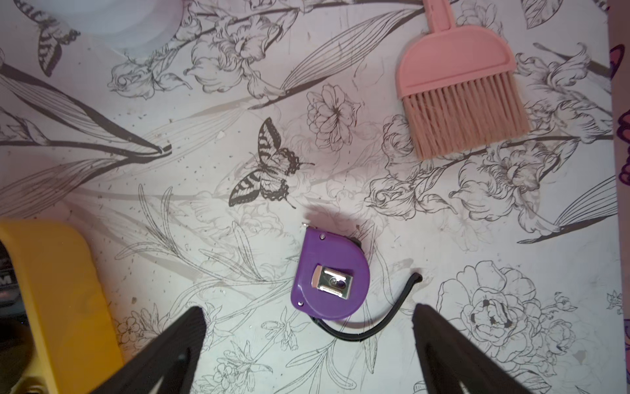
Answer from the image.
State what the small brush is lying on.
A floral-patterned surface

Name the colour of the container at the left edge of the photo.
Yellow

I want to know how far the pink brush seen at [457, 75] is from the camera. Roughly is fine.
The depth is 22 centimeters.

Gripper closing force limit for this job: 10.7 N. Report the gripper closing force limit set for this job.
The gripper closing force limit is 10.7 N.

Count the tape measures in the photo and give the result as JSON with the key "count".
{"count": 1}

